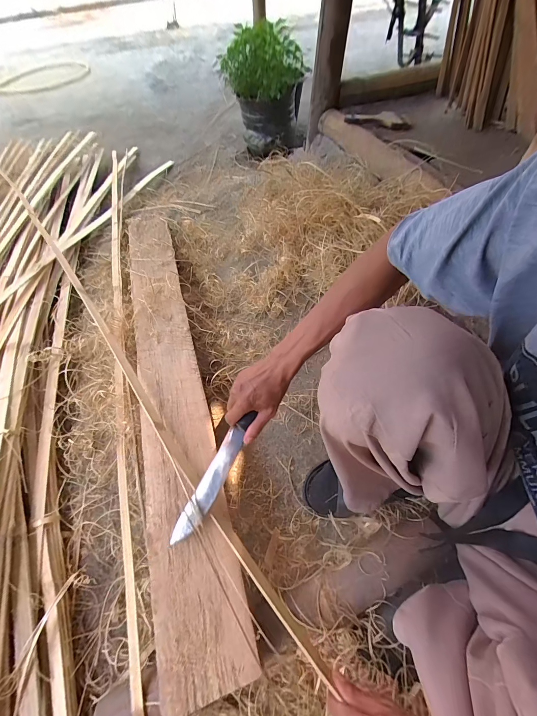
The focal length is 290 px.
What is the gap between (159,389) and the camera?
23.23 inches

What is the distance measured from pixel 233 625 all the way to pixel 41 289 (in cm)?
84.0

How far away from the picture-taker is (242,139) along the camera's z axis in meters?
1.302

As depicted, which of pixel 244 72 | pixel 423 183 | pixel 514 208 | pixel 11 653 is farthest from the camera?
pixel 244 72

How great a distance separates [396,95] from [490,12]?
28.0 cm

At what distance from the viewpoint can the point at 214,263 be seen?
93.4 cm

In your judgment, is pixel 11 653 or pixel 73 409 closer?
pixel 11 653

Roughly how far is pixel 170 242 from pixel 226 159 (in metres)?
0.736

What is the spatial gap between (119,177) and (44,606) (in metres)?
1.342

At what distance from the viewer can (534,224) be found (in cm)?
20.7

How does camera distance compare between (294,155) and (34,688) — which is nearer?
(34,688)

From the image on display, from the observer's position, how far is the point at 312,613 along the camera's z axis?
42.0 centimetres

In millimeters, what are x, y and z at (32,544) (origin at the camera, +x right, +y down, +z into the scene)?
(-397, 316, 492)

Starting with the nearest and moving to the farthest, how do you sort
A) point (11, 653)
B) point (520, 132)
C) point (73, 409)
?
1. point (11, 653)
2. point (73, 409)
3. point (520, 132)

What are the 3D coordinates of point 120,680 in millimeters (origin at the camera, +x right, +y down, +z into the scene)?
(-213, 465, 410)

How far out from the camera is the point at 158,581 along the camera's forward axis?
1.326 ft

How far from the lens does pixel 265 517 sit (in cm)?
53.9

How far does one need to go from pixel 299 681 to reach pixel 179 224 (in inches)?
44.30

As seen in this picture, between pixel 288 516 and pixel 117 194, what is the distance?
1.200m

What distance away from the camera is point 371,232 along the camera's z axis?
737mm

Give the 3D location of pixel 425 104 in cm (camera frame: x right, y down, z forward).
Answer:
(56.3, -90.6, 107.6)

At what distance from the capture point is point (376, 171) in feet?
2.798
